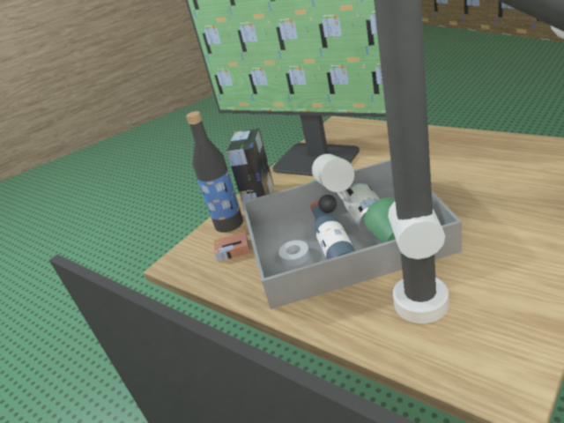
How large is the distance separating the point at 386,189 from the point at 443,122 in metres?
1.76

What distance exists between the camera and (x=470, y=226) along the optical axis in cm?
104.9

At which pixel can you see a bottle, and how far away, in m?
(330, 233), 1.023 m

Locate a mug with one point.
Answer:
(333, 174)

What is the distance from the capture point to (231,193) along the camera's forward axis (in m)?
1.18

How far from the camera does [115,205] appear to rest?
2793mm

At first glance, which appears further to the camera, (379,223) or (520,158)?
(520,158)

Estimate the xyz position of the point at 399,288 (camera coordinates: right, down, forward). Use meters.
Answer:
(0.213, 0.140, 0.893)

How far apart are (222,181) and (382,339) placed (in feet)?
1.71

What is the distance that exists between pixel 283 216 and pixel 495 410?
2.138 ft

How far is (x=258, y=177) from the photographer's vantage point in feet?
4.03

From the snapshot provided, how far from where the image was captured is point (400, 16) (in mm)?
593

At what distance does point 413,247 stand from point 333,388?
10.83 inches

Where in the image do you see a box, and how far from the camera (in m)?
[249, 165], 1.210 m

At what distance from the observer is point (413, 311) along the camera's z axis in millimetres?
846

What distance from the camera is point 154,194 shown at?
9.210 feet

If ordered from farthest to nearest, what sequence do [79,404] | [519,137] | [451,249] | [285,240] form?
[79,404] → [519,137] → [285,240] → [451,249]

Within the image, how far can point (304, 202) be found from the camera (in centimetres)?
120.5

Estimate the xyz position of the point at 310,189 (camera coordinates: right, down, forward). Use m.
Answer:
(0.069, -0.052, 1.191)

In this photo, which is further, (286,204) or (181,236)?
(181,236)
